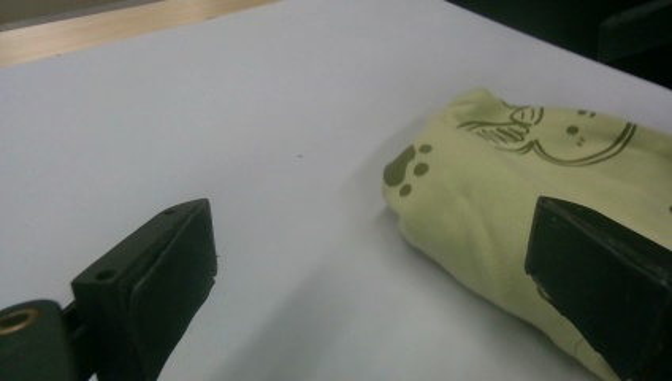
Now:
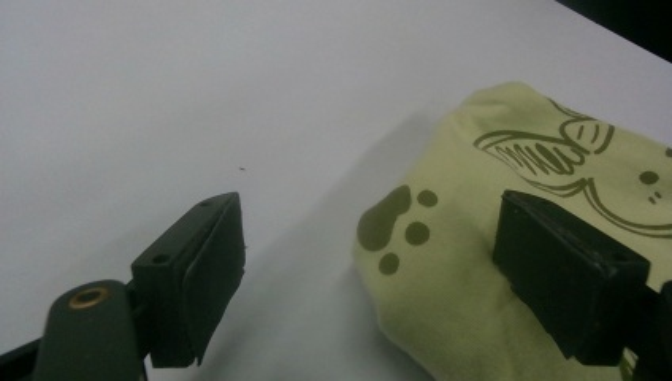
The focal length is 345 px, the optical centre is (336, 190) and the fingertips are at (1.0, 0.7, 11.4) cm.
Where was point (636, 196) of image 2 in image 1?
[568, 143]
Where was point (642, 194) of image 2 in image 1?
[572, 141]
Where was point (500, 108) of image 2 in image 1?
[470, 106]
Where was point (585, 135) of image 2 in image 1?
[526, 116]
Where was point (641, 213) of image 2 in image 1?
[573, 153]
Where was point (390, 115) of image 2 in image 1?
[398, 117]
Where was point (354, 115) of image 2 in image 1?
[371, 119]
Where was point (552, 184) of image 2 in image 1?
[512, 148]
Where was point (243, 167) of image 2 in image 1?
[301, 155]
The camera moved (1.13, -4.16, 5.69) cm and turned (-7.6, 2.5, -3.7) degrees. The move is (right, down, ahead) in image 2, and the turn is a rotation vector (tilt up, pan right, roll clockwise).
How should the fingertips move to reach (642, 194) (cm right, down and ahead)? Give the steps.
Same point in image 1: (572, 141)
Lens distortion: small
Without the rotation = (572, 141) rotated by (7.6, -2.5, 3.7) degrees = (560, 110)
Shift in y = 110 − 194 = -84 px
Pixels from centre = 110 − 190 = -80 px
Depth = (focal length × move down − pixels from centre × move ahead) ÷ shift = (345 × (-4.16) − (-80) × 5.69) ÷ (-84) = (-1435.2 − (-455.2)) ÷ (-84) = -980 ÷ (-84) = 11.7 cm
Right of the camera = (x − centre x) × depth ÷ focal length = (642 − 336) × 11.7 ÷ 345 = 10.4 cm
Down from the camera = (y − centre y) × depth ÷ focal length = (194 − 190) × 11.7 ÷ 345 = 0.1 cm
From the fingertips = (right, down, depth) − fingertips = (10.4, 0.1, 11.7) − (1.0, 0.7, 11.4) = (9.4, -0.6, 0.3) cm
Would closing now pinch that exact spot? no
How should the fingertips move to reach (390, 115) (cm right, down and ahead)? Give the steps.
Same point in image 1: (398, 117)
Lens distortion: small
Without the rotation = (398, 117) rotated by (7.6, -2.5, 3.7) degrees = (391, 72)
Shift in y = 72 − 115 = -43 px
Pixels from centre = 72 − 190 = -118 px
Depth = (focal length × move down − pixels from centre × move ahead) ÷ shift = (345 × (-4.16) − (-118) × 5.69) ÷ (-43) = (-1435.2 − (-671.42)) ÷ (-43) = -763.78 ÷ (-43) = 17.8 cm
Right of the camera = (x − centre x) × depth ÷ focal length = (390 − 336) × 17.8 ÷ 345 = 2.8 cm
Down from the camera = (y − centre y) × depth ÷ focal length = (115 − 190) × 17.8 ÷ 345 = -3.9 cm
From the fingertips = (right, down, depth) − fingertips = (2.8, -3.9, 17.8) − (1.0, 0.7, 11.4) = (1.8, -4.6, 6.4) cm
Would closing now pinch that exact spot? no
